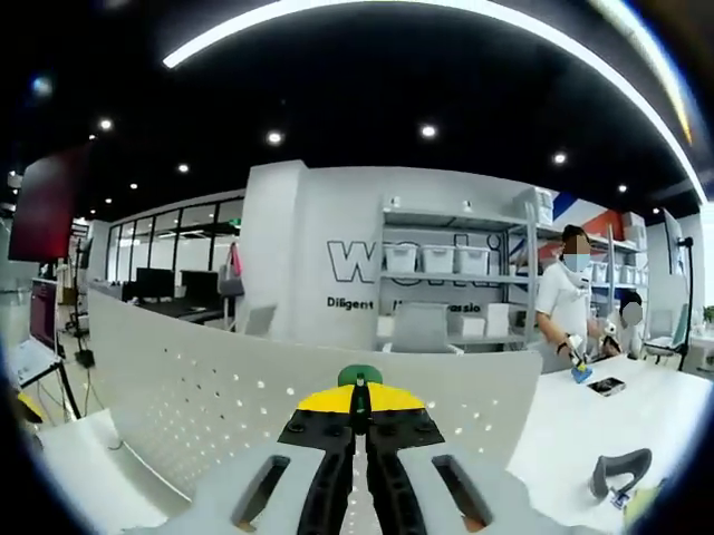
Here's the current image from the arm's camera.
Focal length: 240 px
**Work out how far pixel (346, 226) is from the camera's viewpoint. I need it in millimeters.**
Around 2646 mm.

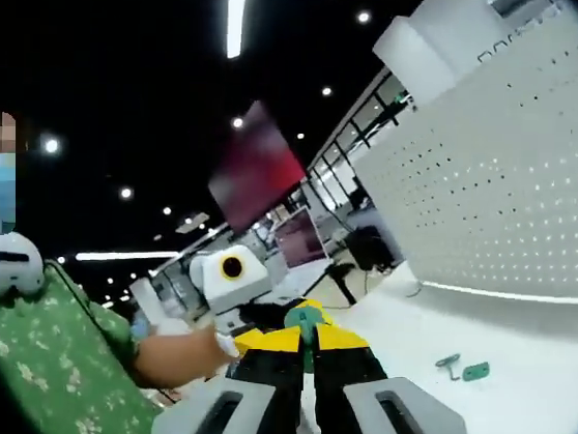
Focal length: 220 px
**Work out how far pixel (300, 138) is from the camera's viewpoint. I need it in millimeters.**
Around 4781 mm.

